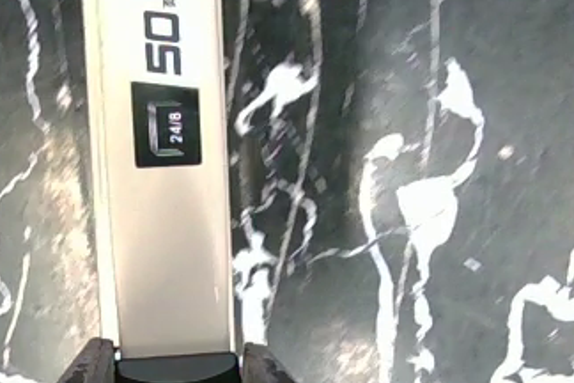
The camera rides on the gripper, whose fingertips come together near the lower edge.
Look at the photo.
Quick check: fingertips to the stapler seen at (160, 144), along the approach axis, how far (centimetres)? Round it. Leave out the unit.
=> 3
